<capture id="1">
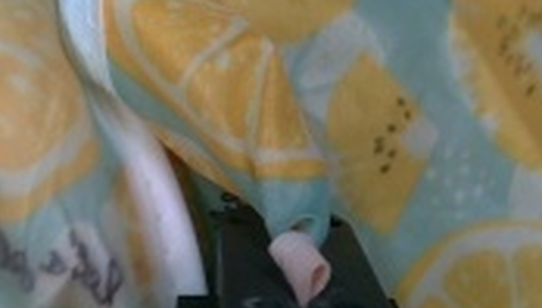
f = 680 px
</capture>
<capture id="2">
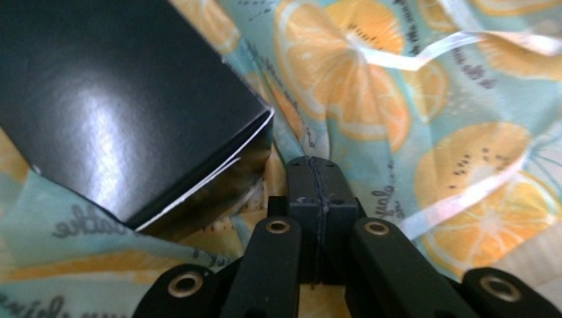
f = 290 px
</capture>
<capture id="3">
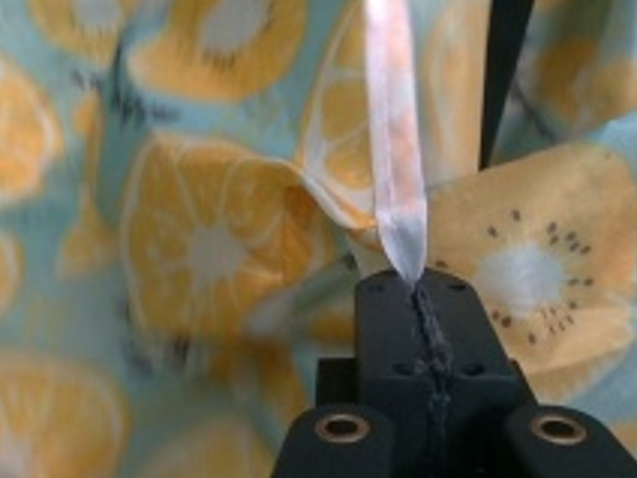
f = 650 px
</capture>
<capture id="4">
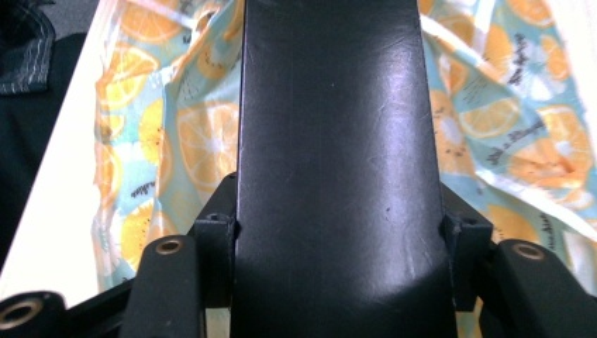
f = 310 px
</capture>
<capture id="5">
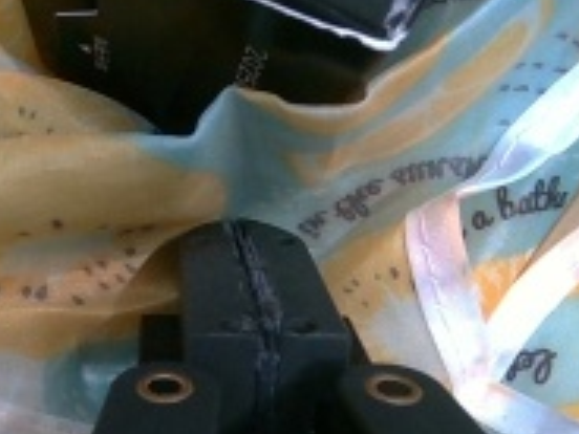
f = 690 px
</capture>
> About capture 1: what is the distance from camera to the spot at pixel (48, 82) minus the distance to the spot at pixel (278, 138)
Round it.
Something like 0.02 m.
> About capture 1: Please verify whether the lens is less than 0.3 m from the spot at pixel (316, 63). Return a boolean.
True
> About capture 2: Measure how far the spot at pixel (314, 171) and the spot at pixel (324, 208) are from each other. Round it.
My estimate is 0.02 m.
